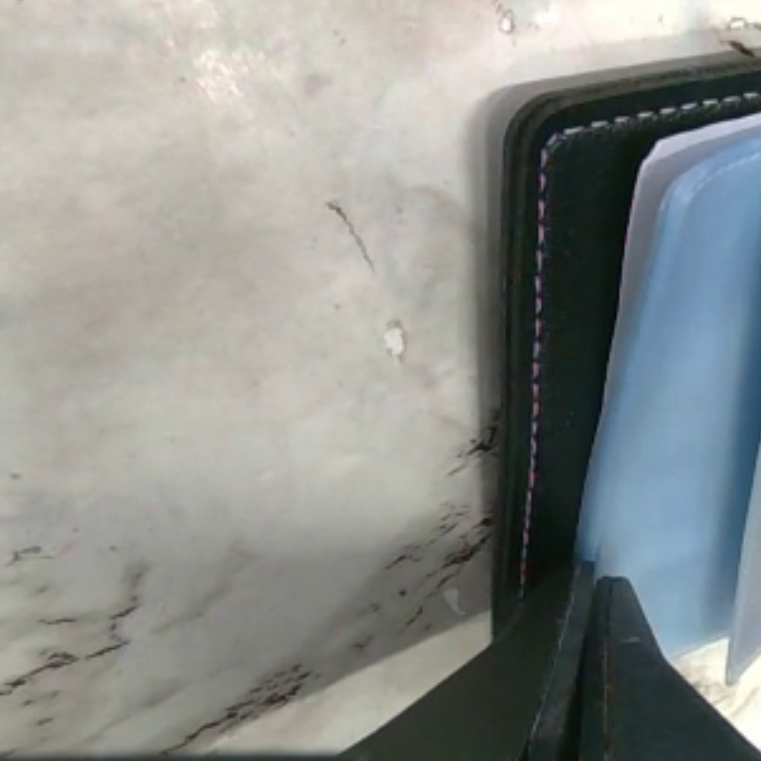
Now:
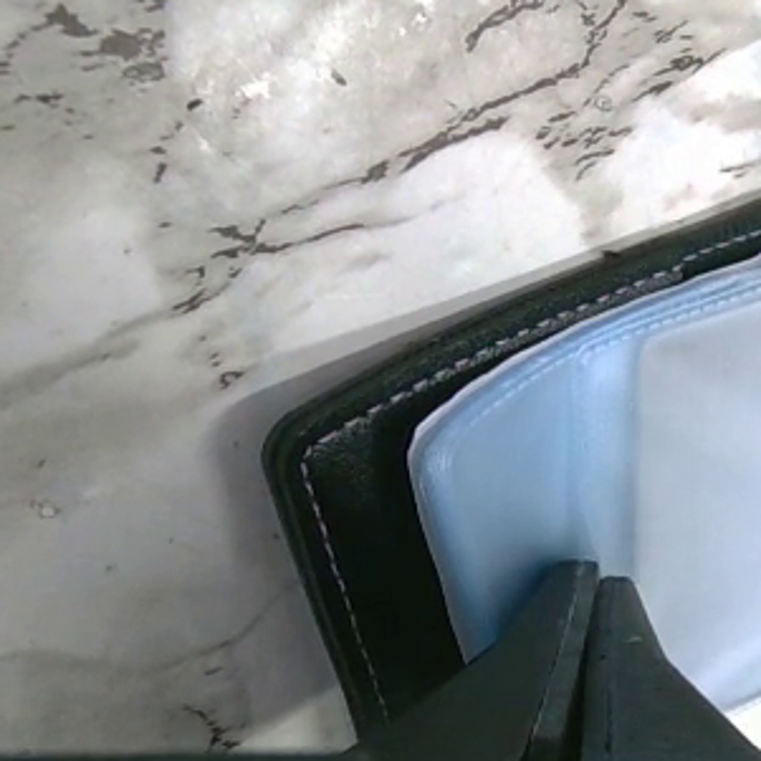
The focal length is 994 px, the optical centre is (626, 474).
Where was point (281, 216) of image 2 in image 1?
out of view
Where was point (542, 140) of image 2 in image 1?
out of view
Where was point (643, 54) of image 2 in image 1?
out of view
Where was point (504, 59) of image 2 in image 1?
out of view
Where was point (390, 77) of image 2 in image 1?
out of view
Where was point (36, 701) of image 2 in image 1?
[425, 259]
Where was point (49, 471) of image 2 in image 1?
out of view
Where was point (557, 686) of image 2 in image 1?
on the gripper
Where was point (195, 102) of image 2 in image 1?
out of view
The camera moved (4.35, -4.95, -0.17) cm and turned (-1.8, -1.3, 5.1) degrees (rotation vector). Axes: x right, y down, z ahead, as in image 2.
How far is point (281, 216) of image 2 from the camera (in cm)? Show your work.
Same point in image 1: out of view, so can't triangulate
Estimated depth ≈ 9.6 cm
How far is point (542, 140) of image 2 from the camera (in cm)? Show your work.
Same point in image 1: out of view, so can't triangulate
Estimated depth ≈ 11.0 cm
